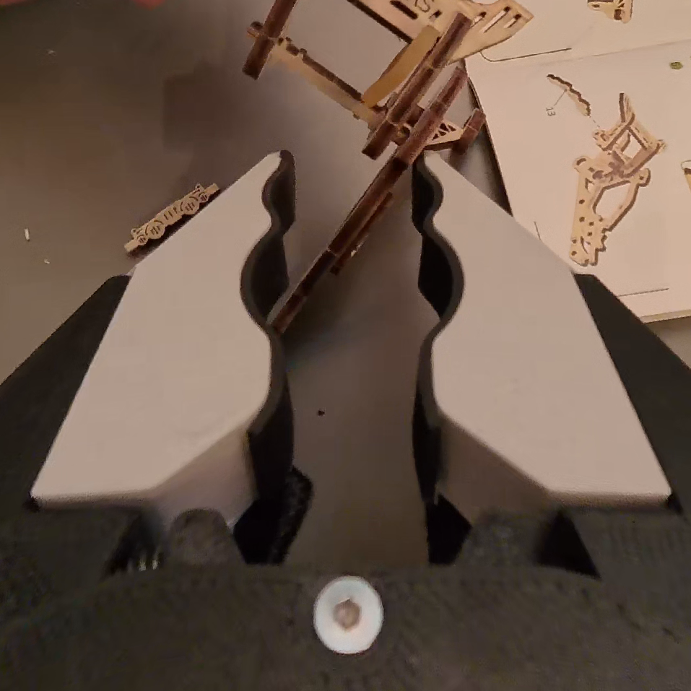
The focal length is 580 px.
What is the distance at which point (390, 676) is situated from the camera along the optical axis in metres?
0.05

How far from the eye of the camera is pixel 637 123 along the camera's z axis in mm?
165

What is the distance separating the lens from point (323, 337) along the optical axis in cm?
16.9

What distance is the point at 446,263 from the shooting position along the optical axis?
0.325 ft

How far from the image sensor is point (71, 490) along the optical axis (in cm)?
6.8

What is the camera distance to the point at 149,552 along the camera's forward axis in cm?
7.1

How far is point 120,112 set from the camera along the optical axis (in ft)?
0.59
